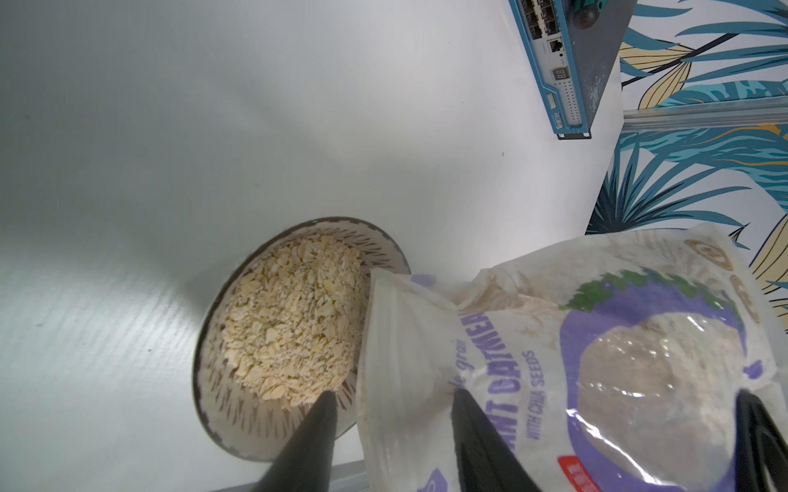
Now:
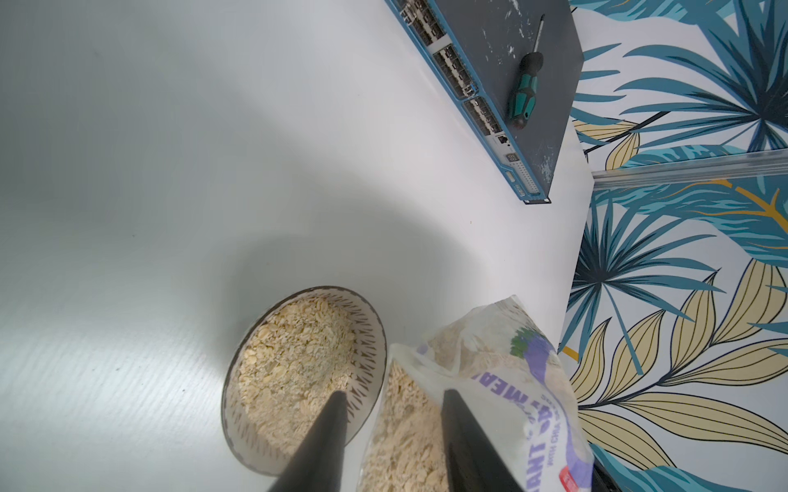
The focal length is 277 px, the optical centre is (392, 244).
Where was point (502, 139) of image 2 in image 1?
[555, 46]
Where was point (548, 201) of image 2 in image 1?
[588, 135]
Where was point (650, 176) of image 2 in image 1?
[688, 118]
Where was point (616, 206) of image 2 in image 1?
[642, 151]
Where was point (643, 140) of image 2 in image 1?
[693, 72]
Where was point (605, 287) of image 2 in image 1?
hidden
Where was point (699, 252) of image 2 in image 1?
[728, 205]
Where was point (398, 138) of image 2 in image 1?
[433, 23]
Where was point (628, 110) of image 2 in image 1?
[689, 29]
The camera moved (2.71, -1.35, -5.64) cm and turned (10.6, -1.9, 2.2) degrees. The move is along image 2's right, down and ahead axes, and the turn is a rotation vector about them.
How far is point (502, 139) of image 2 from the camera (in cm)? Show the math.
Same point in image 1: (555, 46)
Lens distortion: small, but non-square pixels can throw off triangulation
Estimated depth ≈ 37.3 cm
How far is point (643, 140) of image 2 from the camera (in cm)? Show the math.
Same point in image 1: (693, 72)
Lens distortion: small, but non-square pixels can throw off triangulation
Estimated depth ≈ 63.0 cm
